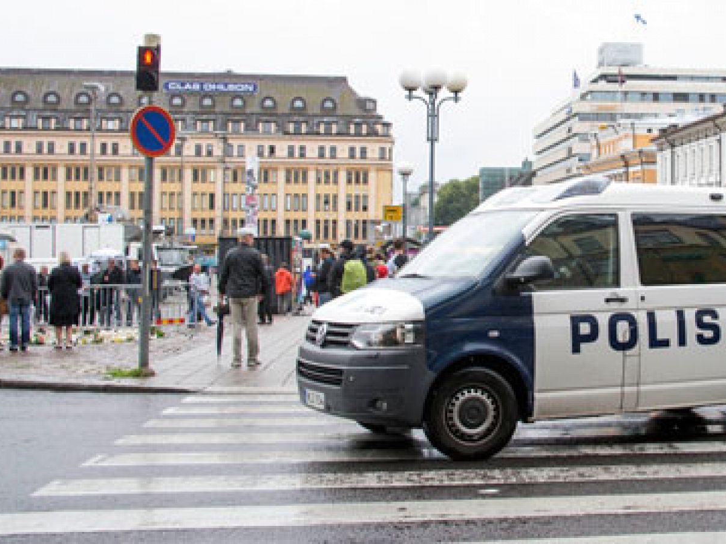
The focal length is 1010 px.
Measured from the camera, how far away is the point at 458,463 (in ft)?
25.9

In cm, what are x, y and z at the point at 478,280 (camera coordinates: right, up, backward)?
(92, -7, -804)

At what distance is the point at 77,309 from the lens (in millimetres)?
18147

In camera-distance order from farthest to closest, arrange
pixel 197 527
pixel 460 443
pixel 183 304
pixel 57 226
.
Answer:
pixel 57 226 > pixel 183 304 > pixel 460 443 > pixel 197 527

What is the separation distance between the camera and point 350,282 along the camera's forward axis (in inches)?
691

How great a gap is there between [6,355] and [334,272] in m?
5.98

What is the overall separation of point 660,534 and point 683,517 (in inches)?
17.9

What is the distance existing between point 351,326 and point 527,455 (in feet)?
6.01

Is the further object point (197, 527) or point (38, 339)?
point (38, 339)

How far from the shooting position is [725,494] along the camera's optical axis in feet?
22.4

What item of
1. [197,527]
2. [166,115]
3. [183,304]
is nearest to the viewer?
[197,527]

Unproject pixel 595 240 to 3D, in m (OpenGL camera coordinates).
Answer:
(1.96, 0.26, -8.47)

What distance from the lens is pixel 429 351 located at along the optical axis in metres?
7.76

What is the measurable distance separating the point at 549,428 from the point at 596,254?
2.11m

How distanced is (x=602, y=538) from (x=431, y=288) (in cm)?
281

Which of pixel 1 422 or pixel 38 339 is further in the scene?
pixel 38 339

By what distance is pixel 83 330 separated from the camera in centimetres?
2083

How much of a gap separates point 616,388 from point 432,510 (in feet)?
8.37

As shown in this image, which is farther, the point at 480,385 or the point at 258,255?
the point at 258,255

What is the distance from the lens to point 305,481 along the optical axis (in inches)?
289

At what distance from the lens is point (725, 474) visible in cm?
744

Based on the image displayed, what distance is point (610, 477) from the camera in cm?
740

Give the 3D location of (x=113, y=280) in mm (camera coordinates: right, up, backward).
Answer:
(-5904, -208, -24218)
